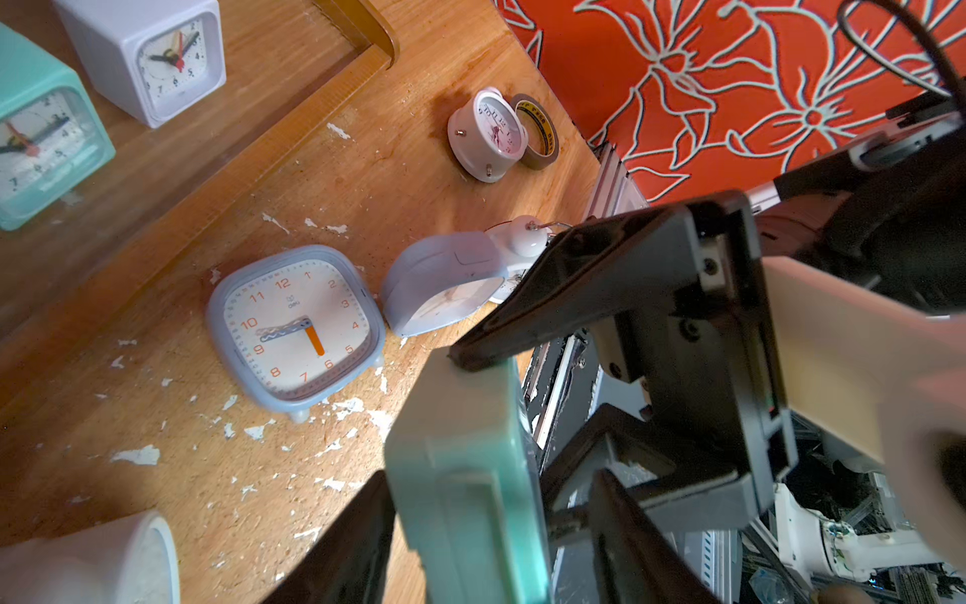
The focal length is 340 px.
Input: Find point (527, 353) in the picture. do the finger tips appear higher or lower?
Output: The finger tips are lower in the picture.
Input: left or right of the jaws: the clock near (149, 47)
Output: Should be left.
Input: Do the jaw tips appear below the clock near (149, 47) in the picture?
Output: Yes.
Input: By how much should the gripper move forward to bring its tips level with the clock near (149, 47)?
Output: That'd be 14.1 cm.
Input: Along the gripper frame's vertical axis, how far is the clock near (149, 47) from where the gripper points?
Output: You'd move 11.4 cm up.
